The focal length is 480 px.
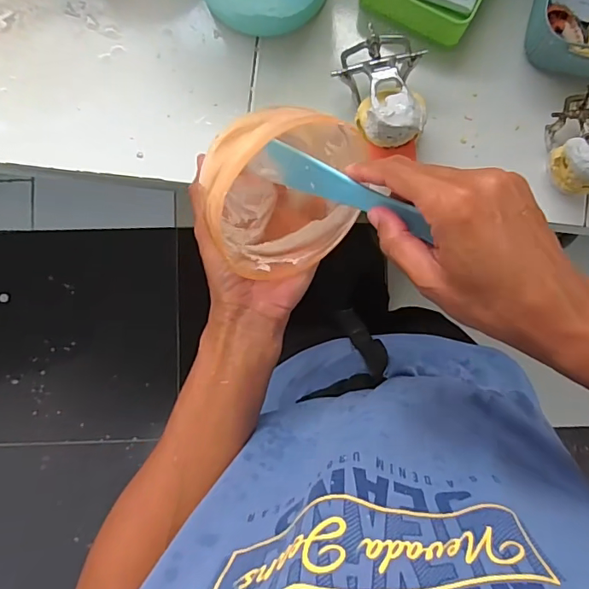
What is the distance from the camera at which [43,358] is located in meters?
1.500

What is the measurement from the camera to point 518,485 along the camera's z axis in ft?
1.004

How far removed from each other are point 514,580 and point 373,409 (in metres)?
0.149

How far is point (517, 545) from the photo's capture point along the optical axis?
24.5cm

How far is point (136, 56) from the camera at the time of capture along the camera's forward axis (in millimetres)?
551

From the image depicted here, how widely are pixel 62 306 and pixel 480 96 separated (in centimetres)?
133.9

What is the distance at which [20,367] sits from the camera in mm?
1501

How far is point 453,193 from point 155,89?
0.449 m

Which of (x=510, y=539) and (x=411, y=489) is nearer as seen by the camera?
(x=510, y=539)

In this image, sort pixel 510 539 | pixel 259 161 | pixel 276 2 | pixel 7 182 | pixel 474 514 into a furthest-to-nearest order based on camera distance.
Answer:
pixel 7 182 > pixel 276 2 > pixel 259 161 > pixel 474 514 > pixel 510 539

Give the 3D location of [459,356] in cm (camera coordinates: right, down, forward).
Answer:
(18.6, 6.5, 51.9)

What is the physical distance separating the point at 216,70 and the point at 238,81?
29 millimetres

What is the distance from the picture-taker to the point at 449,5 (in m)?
0.475

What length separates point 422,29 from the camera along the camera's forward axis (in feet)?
1.631

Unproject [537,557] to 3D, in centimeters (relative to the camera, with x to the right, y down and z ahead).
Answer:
(12.2, 12.9, 23.9)

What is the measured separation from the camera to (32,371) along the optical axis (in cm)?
150.2

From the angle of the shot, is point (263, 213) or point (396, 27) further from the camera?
point (396, 27)

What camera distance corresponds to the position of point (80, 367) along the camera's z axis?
1486 mm

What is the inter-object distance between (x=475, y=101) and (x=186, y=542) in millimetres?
501

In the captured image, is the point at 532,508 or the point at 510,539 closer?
the point at 510,539

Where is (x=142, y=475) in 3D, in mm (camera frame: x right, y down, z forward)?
(-105, 126, 381)

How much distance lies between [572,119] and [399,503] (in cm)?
42.6

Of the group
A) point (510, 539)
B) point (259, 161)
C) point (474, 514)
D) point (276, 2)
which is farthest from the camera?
point (276, 2)
